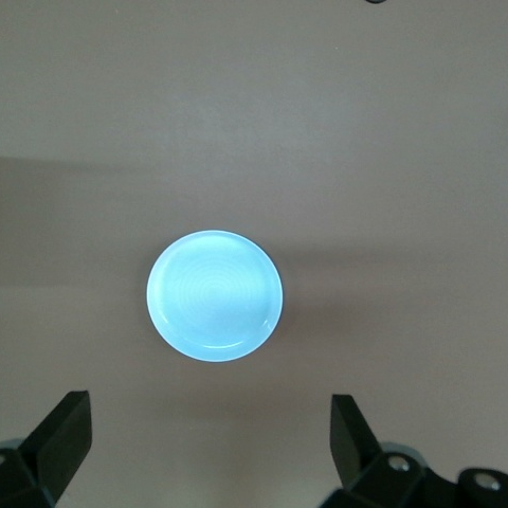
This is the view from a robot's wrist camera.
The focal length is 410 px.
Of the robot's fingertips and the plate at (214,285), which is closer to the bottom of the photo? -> The robot's fingertips.
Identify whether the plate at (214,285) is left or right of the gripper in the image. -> Left.
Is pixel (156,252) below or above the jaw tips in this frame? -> Above.
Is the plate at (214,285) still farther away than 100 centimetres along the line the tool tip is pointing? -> Nope.
